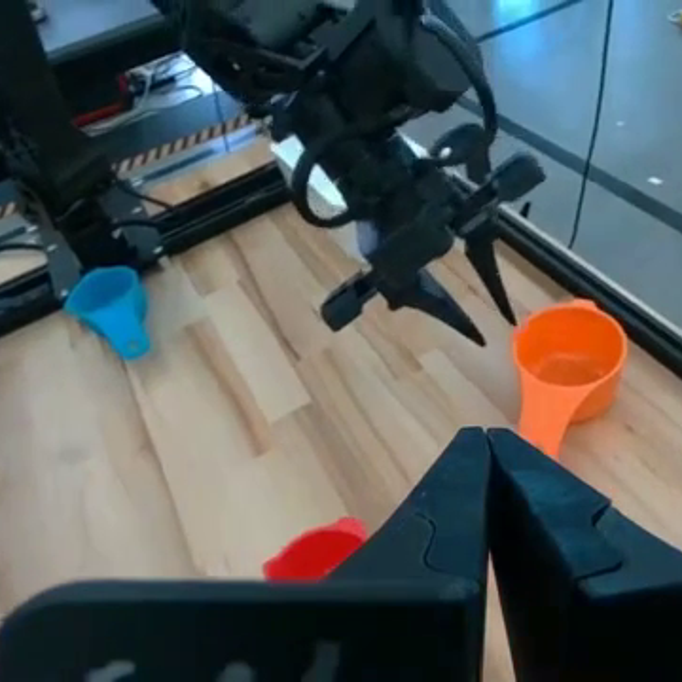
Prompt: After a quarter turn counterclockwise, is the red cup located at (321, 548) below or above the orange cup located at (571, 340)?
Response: below

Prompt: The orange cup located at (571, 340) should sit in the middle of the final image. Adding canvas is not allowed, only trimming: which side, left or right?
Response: left

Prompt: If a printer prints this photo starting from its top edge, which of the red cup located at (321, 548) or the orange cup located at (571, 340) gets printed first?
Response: the orange cup

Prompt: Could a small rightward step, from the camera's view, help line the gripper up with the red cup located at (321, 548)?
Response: no

